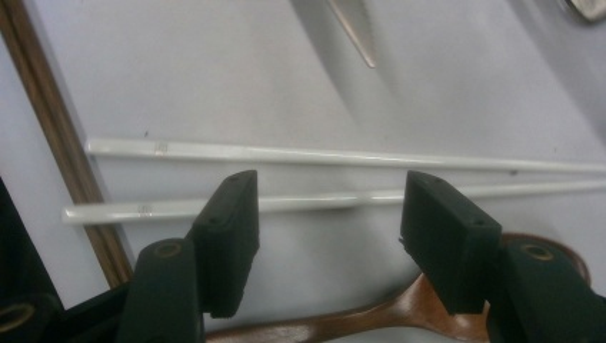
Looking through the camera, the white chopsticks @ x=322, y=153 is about 138 mm away.
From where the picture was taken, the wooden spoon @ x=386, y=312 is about 103 mm away.
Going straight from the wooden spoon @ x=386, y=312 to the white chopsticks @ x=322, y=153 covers 68 mm.
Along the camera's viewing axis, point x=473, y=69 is 146 mm out.
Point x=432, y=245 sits 81 mm from the camera.
